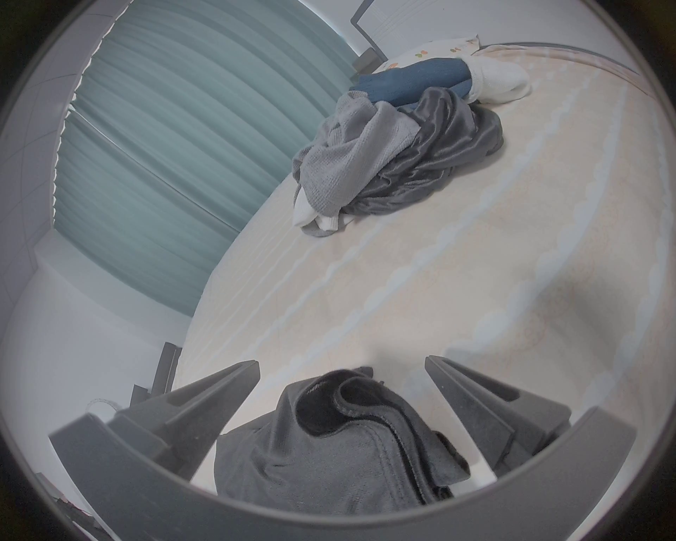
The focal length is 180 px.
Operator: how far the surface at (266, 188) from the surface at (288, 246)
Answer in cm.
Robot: around 127.4 cm
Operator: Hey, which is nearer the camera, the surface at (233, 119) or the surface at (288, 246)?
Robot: the surface at (288, 246)
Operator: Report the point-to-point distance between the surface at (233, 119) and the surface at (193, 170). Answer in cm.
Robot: around 51.7 cm
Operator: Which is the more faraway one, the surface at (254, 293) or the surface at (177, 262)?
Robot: the surface at (177, 262)
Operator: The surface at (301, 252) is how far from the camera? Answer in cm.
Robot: around 31.5 cm
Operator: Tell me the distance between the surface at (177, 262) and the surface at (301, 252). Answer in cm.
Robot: around 208.1 cm
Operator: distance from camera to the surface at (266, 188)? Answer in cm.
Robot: around 137.1 cm
